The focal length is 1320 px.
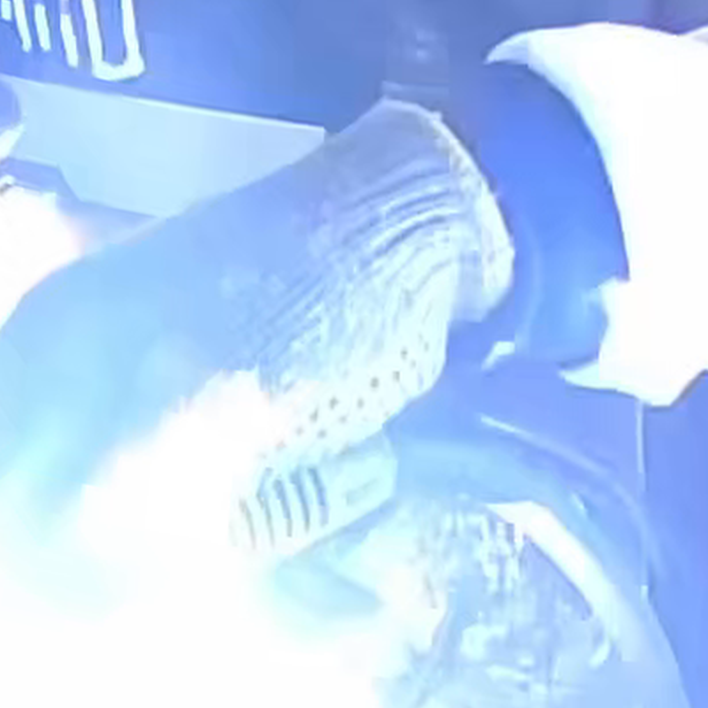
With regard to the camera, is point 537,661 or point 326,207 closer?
point 326,207

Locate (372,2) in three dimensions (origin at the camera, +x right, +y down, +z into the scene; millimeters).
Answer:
(9, -171, 643)

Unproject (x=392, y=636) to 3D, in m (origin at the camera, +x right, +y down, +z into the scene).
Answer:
(0.013, 0.097, 0.461)

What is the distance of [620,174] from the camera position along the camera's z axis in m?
0.32

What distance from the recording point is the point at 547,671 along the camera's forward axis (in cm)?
45.6

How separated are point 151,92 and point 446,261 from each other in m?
0.34

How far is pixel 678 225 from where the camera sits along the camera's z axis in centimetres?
33.1

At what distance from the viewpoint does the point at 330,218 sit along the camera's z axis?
27.8cm

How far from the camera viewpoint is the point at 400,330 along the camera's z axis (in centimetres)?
27.6

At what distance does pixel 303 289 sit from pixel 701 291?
0.402ft

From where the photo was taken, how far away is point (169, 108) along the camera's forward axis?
1.973 ft

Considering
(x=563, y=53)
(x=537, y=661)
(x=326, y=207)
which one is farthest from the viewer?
(x=537, y=661)

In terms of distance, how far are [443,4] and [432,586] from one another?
30.1 centimetres

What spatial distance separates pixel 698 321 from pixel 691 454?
0.04 meters

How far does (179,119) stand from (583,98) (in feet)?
1.07

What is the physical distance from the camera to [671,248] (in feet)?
1.09

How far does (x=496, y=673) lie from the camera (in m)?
0.46

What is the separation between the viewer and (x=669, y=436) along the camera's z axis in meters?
0.35

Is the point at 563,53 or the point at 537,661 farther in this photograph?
the point at 537,661

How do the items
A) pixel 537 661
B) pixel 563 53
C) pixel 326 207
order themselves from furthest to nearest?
pixel 537 661, pixel 563 53, pixel 326 207

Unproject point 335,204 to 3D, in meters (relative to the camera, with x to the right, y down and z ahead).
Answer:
(-0.004, -0.032, 0.281)

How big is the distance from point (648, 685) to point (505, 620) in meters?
0.09
